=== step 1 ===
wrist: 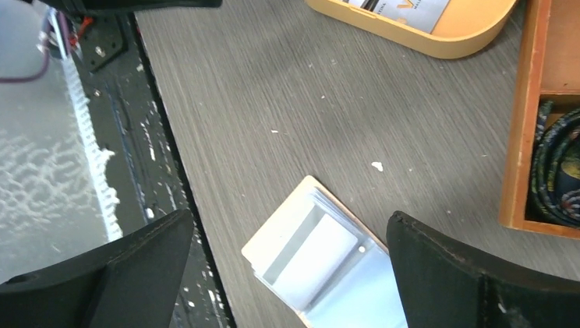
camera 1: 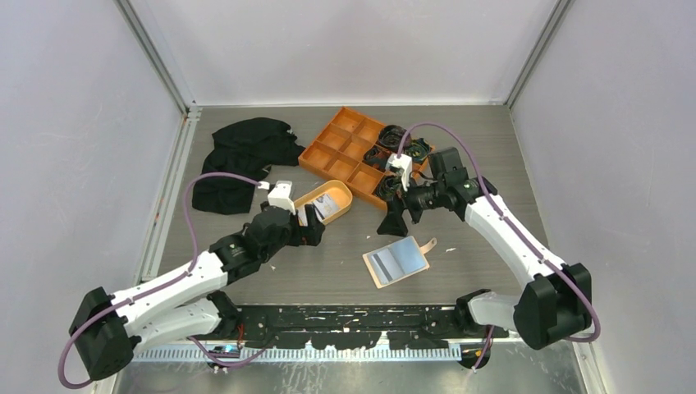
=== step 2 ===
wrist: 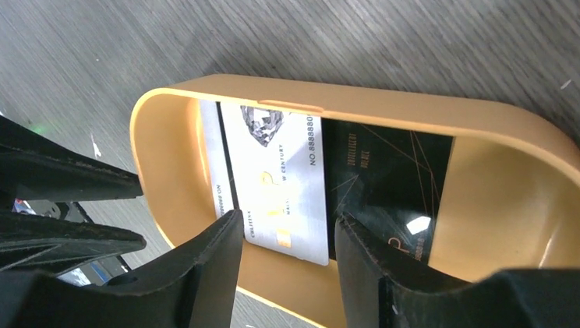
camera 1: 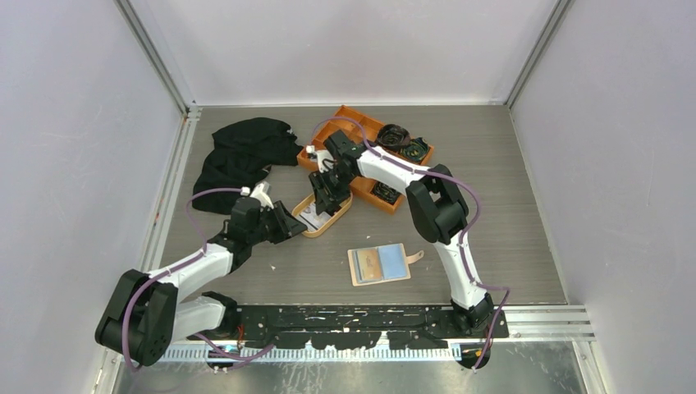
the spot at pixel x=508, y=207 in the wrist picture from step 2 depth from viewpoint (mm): 121
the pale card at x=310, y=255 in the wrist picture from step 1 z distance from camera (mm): 292
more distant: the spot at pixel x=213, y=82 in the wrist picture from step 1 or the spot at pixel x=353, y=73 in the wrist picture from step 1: spot at pixel x=213, y=82 in the wrist picture from step 1
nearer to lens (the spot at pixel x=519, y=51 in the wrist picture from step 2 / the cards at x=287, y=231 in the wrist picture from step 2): spot at pixel x=519, y=51 in the wrist picture from step 2
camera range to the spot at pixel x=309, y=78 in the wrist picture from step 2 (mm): 152
